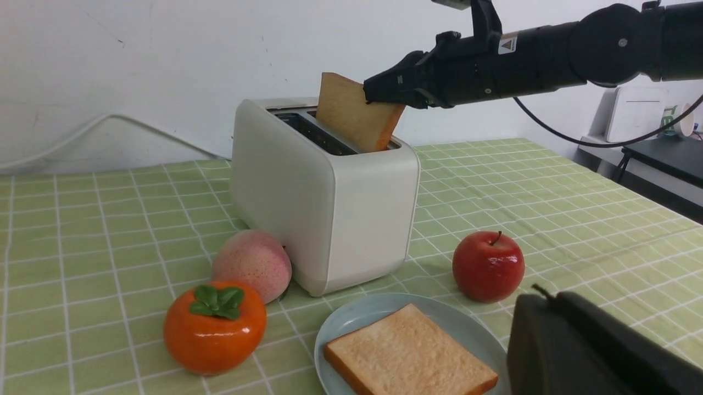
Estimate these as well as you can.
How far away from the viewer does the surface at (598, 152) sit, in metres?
1.336 m
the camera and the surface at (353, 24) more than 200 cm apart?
No
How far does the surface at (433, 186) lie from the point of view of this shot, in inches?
34.6 in
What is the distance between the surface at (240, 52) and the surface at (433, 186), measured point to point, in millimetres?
392 mm
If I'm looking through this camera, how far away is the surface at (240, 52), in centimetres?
74.6 cm
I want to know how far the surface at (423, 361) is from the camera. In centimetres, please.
44.3 cm
